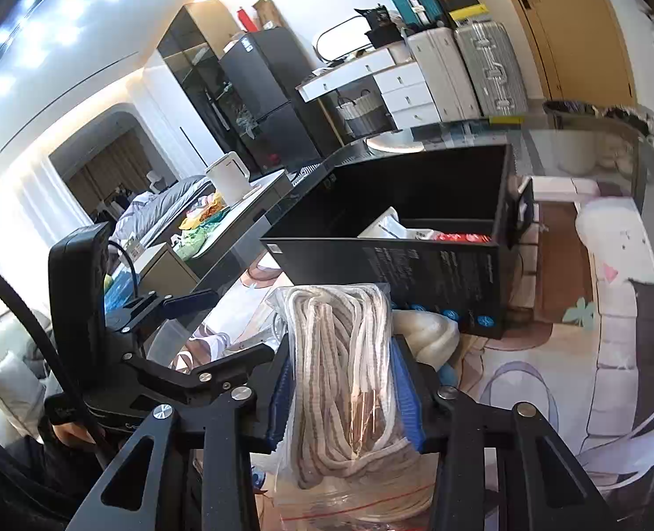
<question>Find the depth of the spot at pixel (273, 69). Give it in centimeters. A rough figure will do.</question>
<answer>Depth: 179 centimeters.</answer>
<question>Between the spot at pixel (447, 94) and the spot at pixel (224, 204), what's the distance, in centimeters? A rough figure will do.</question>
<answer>The distance is about 152 centimeters.</answer>
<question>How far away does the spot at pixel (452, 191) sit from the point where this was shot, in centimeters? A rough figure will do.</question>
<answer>It's 20 centimeters away.</answer>
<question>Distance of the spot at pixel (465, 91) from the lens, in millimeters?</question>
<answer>Roughly 1299 millimeters.</answer>
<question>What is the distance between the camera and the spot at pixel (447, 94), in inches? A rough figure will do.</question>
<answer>The depth is 54 inches.</answer>
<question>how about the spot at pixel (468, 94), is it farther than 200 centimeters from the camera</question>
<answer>No</answer>
